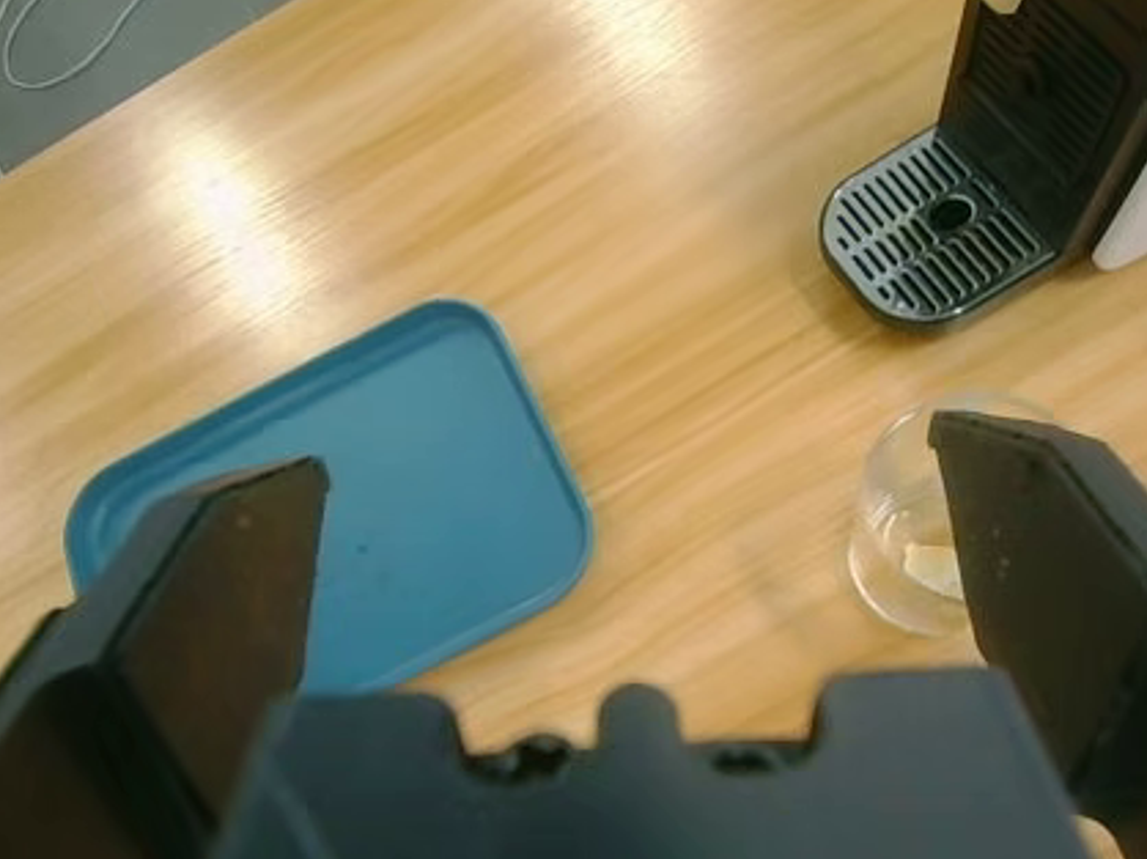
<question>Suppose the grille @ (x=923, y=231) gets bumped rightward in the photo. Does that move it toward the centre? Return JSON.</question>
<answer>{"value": "no"}</answer>
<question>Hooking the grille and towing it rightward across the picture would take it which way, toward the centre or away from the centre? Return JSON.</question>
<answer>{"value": "away from the centre"}</answer>
